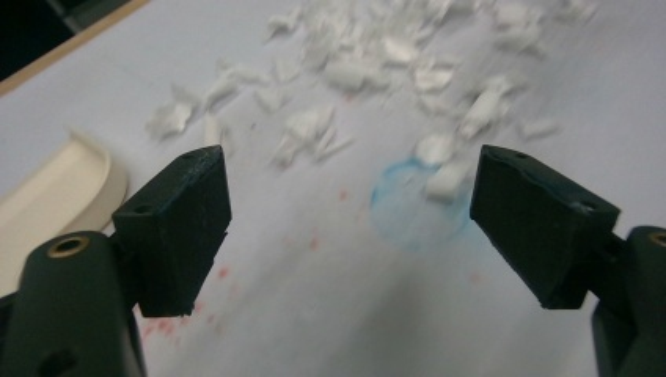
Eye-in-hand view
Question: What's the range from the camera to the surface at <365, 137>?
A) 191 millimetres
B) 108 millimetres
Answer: A)

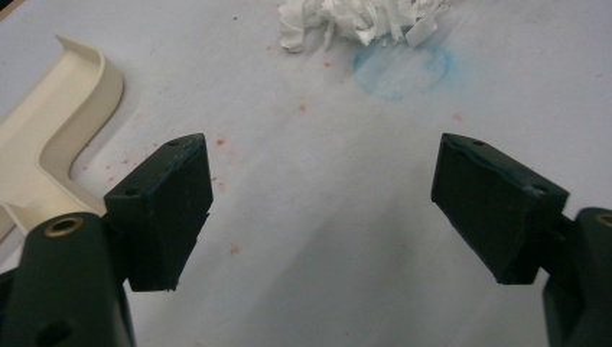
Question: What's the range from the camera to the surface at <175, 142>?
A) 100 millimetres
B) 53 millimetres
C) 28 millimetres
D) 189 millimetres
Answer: A)

